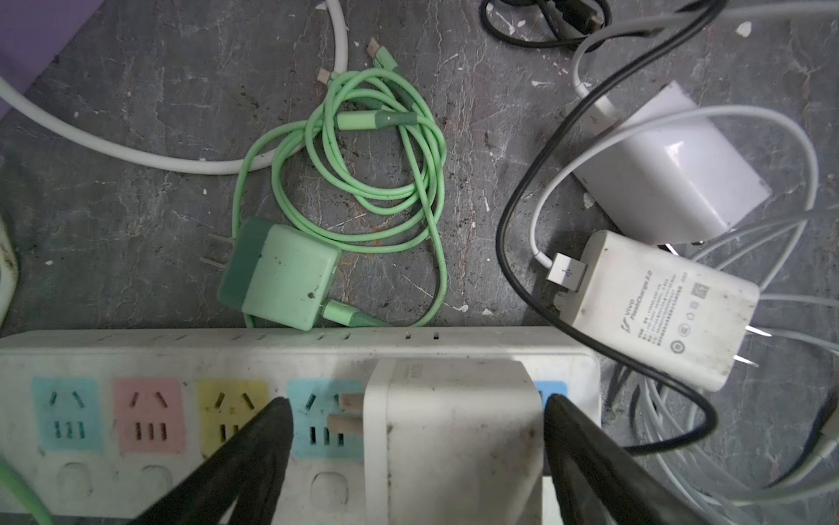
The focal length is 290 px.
Which side of the image centre is crowded by the long white power strip, left or right?
left
Does reaching the white boxy plug adapter with the camera take a longer move than reaching the mint-green charger?
no
When passing the mint-green charger over to the white boxy plug adapter, does the object travel rightward in the photo?
yes
When packing items in order from the camera's right side to its left side, would the gripper be packed after the long white power strip?
no
Measuring horizontal pixel position from the image's left edge, is the white boxy plug adapter farther from that edge than the mint-green charger?
yes
Which answer, right or left, is the true side of the gripper where the pale-blue socket sits in the camera view?
left
